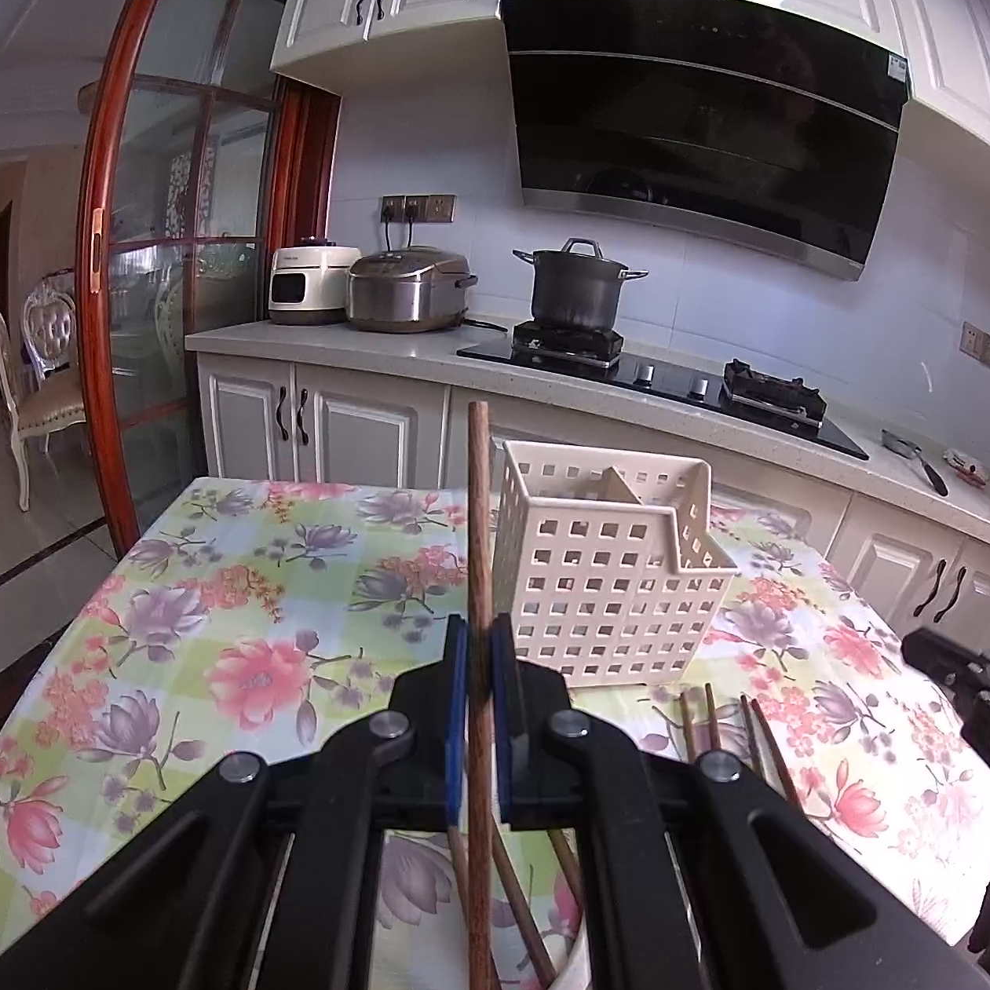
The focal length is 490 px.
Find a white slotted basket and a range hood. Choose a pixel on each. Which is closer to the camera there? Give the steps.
White slotted basket: at (610, 571), depth ~ 26.4 cm
Range hood: at (680, 131), depth ~ 76.9 cm
Compare the depths: 26.4 < 76.9
Closer: white slotted basket
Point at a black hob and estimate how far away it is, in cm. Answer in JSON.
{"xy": [715, 397], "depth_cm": 82.5}
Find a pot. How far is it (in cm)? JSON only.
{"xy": [575, 287], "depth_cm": 89.7}
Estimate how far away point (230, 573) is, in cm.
38.9
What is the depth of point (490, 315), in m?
1.347
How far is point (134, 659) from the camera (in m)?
0.279
